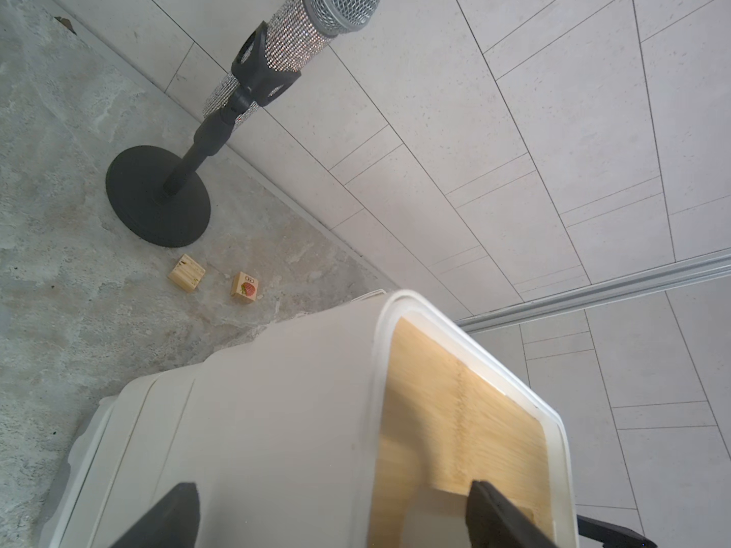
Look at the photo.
Using the camera on my hand, how far up or down is the microphone stand at (155, 187) from where I point?
=> Up: 2.0 cm
Is the gripper to the left of the plain wooden block at (185, 276) in the image?
=> No
Give the lateral move that would center the gripper on the microphone stand at (155, 187).
=> Left: 20.3 cm
